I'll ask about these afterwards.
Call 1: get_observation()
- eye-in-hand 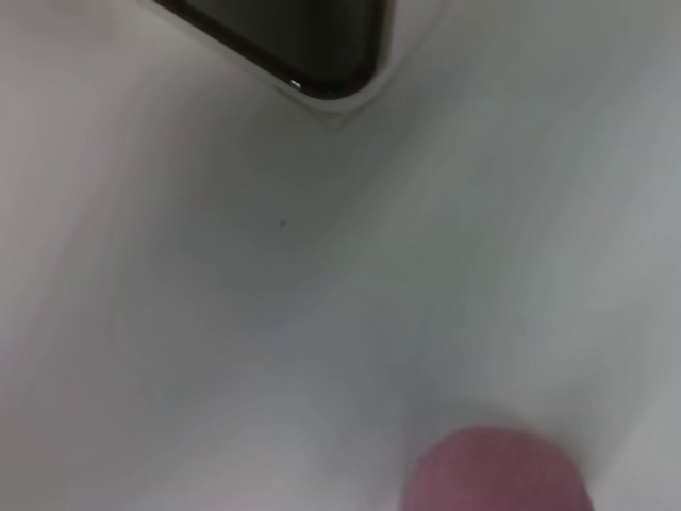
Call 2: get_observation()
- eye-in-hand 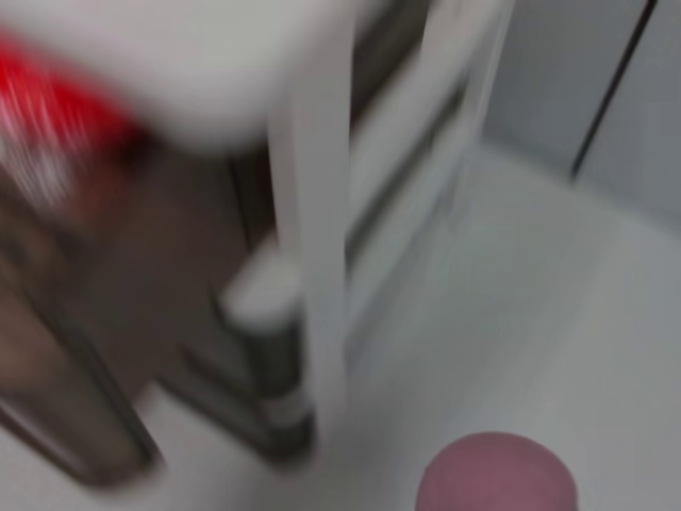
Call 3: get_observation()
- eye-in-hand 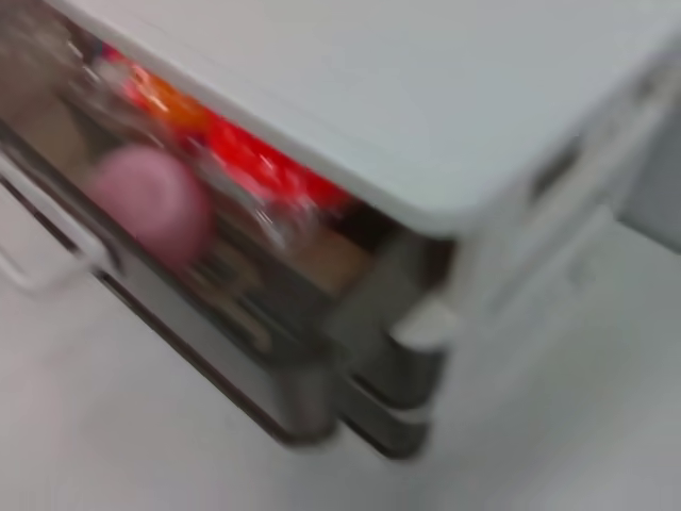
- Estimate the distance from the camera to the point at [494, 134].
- 25.1 centimetres, roughly.
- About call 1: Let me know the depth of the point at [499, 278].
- I'd say 23.8 centimetres.
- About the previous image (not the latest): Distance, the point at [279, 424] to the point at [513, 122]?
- ~29.1 centimetres
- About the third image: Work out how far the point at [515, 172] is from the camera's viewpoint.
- About 24.6 centimetres.
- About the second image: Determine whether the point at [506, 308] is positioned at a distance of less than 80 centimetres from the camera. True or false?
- True.
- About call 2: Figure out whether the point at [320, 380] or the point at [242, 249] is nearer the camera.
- The point at [242, 249] is the nearer one.
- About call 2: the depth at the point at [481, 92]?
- Around 36.2 centimetres.
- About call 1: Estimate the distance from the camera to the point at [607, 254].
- Maybe 24.0 centimetres.
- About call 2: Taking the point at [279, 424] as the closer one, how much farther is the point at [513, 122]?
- About 14.9 centimetres.
